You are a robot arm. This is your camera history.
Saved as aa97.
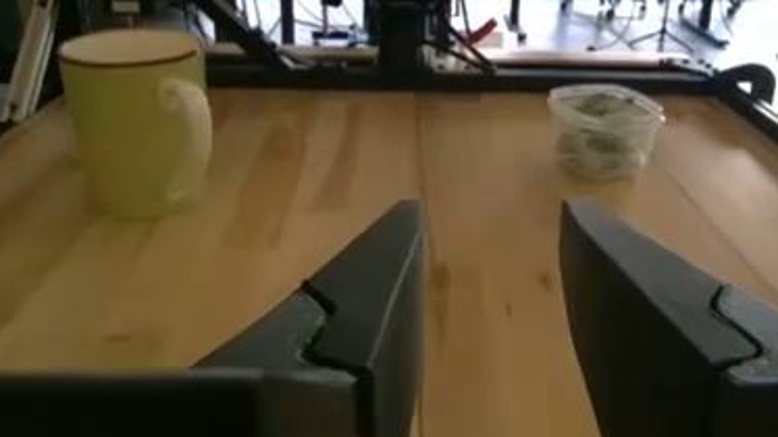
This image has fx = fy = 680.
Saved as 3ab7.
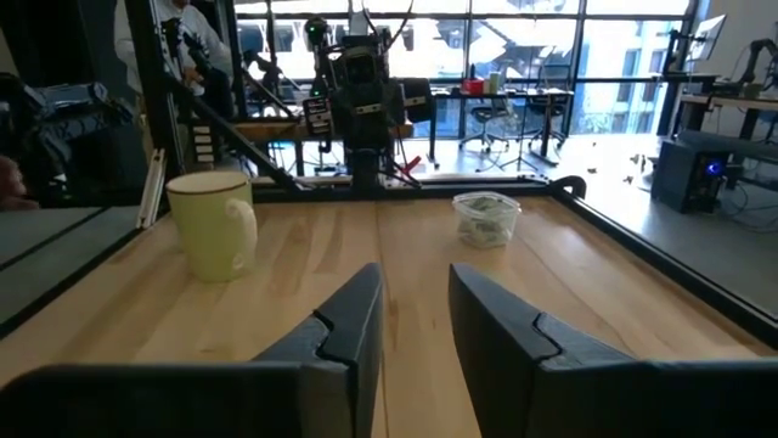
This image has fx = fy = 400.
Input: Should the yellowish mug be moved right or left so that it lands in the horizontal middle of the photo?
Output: Right.
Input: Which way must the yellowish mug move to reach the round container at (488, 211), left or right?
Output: Right.
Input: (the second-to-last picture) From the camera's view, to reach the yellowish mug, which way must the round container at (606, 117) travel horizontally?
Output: Left.
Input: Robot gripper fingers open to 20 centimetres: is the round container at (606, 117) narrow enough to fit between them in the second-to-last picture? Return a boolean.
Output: True
